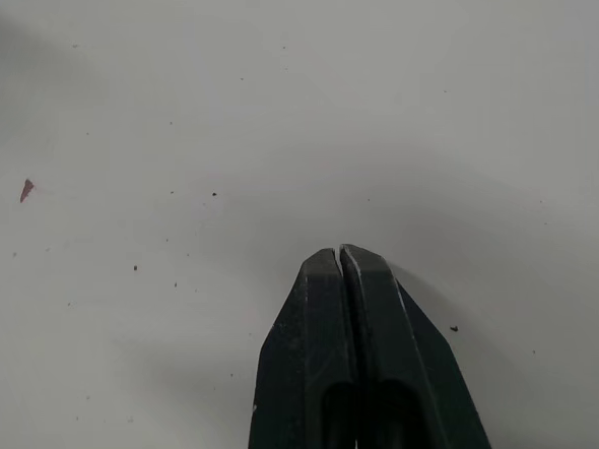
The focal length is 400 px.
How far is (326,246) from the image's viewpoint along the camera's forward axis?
0.354 feet

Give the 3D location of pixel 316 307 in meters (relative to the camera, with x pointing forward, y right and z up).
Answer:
(0.070, 0.003, -0.015)

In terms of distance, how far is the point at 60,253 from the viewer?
11.8cm

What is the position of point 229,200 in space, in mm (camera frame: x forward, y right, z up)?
(116, -20, 7)

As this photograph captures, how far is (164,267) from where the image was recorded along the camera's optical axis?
11.2 cm

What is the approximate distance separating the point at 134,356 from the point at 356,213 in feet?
0.23

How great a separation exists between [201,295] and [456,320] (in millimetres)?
67

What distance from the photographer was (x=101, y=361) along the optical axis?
0.11m

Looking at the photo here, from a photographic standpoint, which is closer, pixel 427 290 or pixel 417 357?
pixel 417 357

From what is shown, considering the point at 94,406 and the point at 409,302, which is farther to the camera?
the point at 94,406

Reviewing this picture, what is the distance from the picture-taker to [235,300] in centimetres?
10.9

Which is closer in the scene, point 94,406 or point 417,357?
point 417,357

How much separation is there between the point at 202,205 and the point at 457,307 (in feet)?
0.25

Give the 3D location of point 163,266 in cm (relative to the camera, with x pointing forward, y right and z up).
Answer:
(11.2, -3.8, -1.2)

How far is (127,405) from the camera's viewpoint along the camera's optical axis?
10.4 cm

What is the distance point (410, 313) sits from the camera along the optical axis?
0.07m

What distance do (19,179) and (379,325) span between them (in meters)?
0.12

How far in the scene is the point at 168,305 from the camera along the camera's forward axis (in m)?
0.11

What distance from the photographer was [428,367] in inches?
2.43

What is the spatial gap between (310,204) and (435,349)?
0.187 ft
